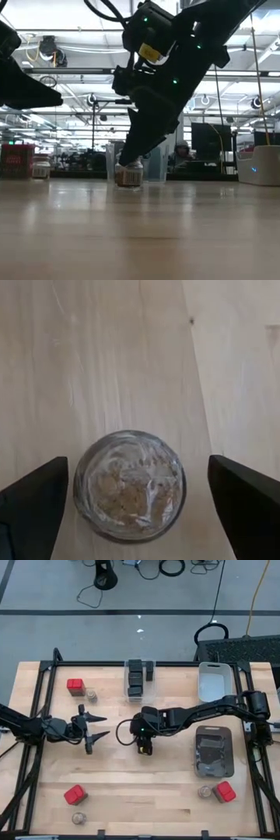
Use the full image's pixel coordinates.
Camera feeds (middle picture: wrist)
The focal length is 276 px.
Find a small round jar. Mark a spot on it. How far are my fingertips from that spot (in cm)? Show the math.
Where the fingertips would meet: pixel (139, 466), depth ~ 10.9 cm
Small round jar: pixel (128, 485), depth ~ 8.7 cm
Ahead = object depth - fingertip depth = 8.7 - 10.9 = -2.2 cm
Right of the fingertips ~ -0.6 cm
Down from the fingertips ~ 0.3 cm
Straight-line distance = sqrt(ahead**2 + right**2 + down**2) = sqrt((-2.2)**2 + (-0.6)**2 + 0.3**2) = 2.3 cm
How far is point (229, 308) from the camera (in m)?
0.170
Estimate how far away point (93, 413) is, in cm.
15.1
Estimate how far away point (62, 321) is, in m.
0.163
